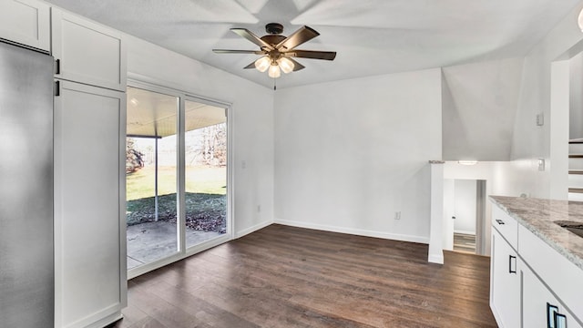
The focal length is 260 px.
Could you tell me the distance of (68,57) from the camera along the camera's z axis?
186cm

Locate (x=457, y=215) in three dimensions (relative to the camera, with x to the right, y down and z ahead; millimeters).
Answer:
(5199, 1609, 8156)

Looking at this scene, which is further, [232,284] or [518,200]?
[232,284]

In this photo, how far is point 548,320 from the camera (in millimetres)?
1084

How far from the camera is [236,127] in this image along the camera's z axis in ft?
14.0

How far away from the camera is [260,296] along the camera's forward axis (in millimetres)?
2500

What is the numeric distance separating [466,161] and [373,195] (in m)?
1.71

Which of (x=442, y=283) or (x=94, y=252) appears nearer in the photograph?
(x=94, y=252)

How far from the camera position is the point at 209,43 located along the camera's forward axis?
3.02m

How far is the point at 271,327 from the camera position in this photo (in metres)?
2.05

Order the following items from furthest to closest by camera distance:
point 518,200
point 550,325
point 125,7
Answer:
point 125,7 > point 518,200 > point 550,325

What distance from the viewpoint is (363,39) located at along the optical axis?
2.89 m

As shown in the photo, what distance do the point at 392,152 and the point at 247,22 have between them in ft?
9.49

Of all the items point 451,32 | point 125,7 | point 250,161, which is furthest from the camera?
point 250,161

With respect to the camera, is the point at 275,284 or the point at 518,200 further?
the point at 275,284

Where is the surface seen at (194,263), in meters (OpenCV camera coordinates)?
(-1.22, 1.25, 3.27)

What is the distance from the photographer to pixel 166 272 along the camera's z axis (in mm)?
3006

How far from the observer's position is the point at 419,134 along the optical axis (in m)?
4.01

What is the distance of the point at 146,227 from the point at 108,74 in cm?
188

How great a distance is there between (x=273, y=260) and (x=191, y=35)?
9.27ft

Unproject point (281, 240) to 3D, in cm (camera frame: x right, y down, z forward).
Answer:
(-15, 122, 419)

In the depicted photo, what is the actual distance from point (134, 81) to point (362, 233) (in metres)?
3.90

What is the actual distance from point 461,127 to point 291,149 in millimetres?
2868
